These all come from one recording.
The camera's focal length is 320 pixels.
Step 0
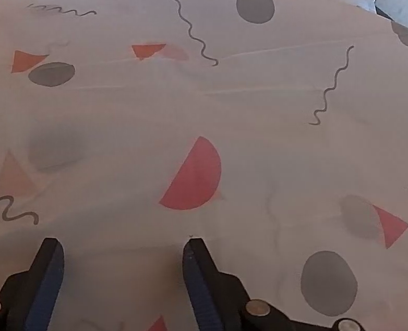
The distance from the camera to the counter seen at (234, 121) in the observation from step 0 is 18.2 cm.
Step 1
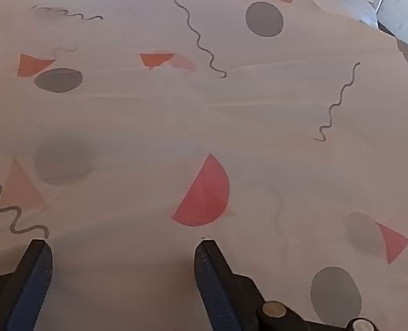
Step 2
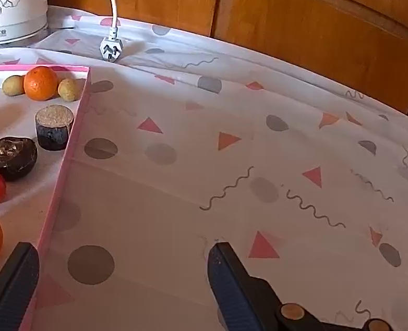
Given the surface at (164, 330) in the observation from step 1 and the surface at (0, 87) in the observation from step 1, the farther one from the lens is the surface at (0, 87) in the observation from step 1.
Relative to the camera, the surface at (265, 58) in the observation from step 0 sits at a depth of 22.1 cm.
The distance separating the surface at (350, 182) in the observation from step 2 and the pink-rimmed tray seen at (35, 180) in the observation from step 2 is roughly 32.5 cm.
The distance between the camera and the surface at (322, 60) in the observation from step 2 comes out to 49.0 cm.
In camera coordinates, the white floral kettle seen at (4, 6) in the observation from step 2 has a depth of 37.0 cm.
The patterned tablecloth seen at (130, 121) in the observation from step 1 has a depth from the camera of 17.0 cm.
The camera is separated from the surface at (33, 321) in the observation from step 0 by 6.7 cm.
